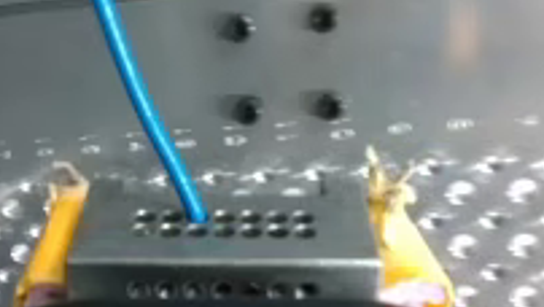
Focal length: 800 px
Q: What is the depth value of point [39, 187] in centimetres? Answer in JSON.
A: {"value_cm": 32.6}
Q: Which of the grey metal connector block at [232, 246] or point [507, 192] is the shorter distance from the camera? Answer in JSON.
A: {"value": "grey metal connector block at [232, 246]"}
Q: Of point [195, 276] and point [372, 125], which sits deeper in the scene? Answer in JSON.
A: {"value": "point [372, 125]"}
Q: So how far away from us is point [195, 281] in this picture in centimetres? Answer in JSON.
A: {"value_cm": 10.4}
